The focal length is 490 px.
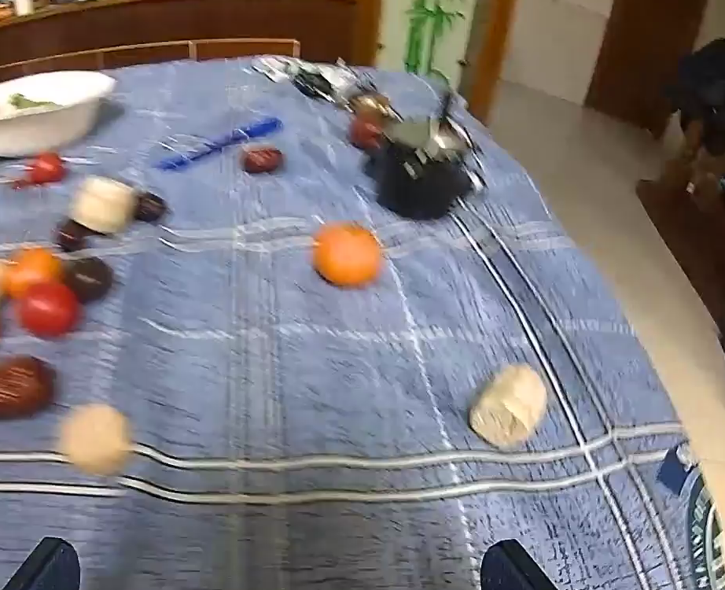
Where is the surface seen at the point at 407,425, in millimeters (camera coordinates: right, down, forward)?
(20, 55, 200)

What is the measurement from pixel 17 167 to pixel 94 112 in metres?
0.087

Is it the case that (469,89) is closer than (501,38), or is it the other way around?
(501,38)

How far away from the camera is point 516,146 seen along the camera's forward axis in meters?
2.700

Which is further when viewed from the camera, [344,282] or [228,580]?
[344,282]

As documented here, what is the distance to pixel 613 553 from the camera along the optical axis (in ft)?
0.513

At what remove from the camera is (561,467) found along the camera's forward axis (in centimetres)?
19.1

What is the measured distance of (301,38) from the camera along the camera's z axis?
86.3 centimetres

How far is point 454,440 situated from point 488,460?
0.017 m

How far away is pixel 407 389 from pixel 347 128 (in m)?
0.299

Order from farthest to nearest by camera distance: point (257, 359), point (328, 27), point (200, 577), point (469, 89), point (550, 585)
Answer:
1. point (469, 89)
2. point (328, 27)
3. point (257, 359)
4. point (200, 577)
5. point (550, 585)

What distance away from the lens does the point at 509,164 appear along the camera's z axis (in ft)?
1.295

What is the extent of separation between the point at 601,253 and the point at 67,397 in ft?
7.156

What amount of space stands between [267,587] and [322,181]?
0.892 ft

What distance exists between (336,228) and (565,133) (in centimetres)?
350.0

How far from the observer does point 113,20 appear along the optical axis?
774mm

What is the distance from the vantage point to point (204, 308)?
0.770ft

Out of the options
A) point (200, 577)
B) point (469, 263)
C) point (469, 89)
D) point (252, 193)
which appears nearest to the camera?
point (200, 577)

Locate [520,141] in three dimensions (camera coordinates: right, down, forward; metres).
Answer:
(0.987, -0.970, 2.780)

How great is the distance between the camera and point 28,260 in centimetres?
21.5

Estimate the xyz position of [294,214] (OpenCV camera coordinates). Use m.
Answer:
(-0.042, -0.052, 0.307)

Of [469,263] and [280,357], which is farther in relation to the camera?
[469,263]

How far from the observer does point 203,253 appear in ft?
0.878
